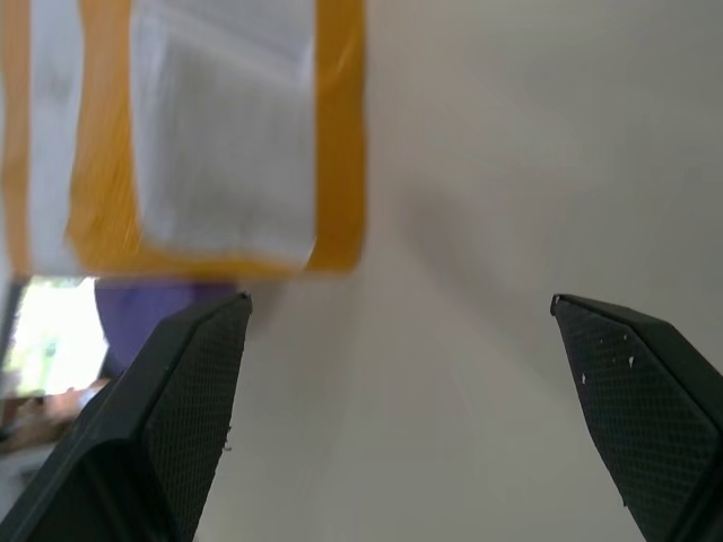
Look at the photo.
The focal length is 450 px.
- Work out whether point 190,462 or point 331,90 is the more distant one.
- Point 331,90
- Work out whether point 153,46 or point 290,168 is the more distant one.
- Point 290,168
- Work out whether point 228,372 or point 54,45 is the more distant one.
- Point 54,45
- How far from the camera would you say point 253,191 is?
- 177 mm
